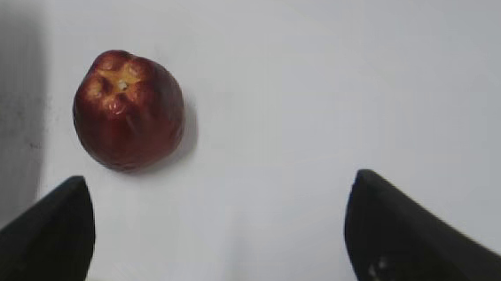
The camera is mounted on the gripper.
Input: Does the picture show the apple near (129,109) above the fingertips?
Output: Yes.
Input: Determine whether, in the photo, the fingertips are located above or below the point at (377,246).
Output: In the photo, the fingertips are above the point at (377,246).
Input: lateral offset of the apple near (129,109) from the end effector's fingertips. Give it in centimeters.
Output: 4.6 cm to the left to line up with the apple near (129,109).
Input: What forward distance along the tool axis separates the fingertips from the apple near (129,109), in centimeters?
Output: About 10.4 cm, forward only.
